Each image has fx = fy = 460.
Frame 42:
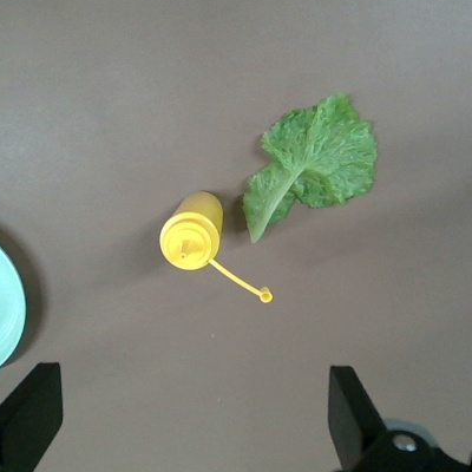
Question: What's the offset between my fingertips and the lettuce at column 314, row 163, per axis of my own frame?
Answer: It's 10.1 cm right, 7.2 cm up and 31.6 cm forward.

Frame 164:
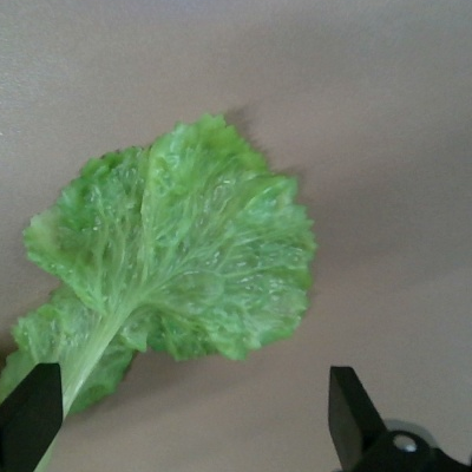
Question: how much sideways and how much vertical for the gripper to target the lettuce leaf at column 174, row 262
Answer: Correction is 1.2 cm left and 3.5 cm up.

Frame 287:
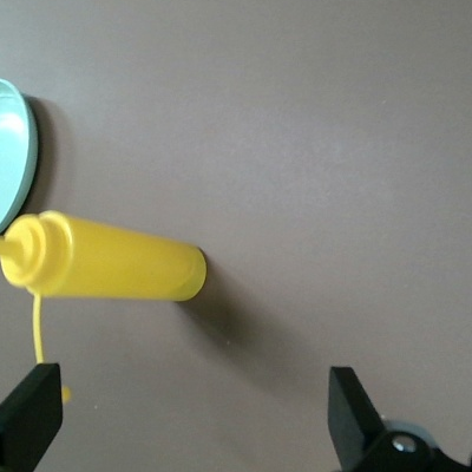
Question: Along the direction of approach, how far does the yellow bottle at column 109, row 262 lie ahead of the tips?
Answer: 10.8 cm.

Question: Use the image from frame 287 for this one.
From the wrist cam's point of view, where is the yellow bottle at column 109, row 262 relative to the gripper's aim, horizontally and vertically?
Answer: It needs 5.9 cm left and 1.7 cm up.

